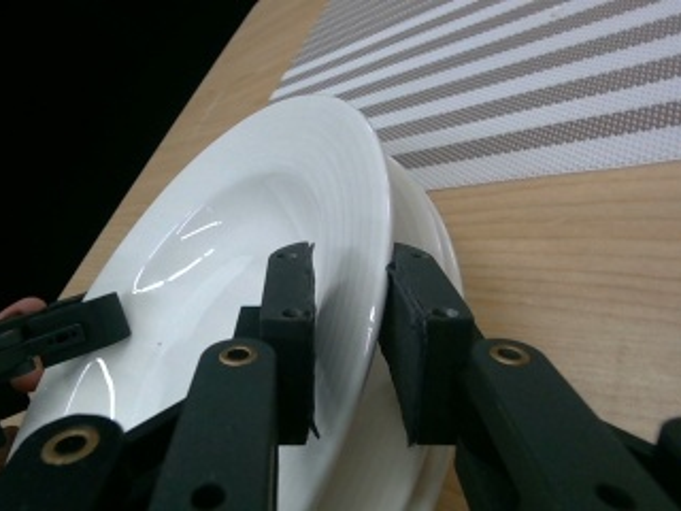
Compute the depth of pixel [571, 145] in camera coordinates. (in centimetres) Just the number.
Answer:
17.3
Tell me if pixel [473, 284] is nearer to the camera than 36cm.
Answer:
yes
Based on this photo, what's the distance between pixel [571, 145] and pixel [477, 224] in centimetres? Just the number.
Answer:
4.3
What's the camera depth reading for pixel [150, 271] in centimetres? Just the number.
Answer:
22.4
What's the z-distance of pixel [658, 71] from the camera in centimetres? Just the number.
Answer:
16.9
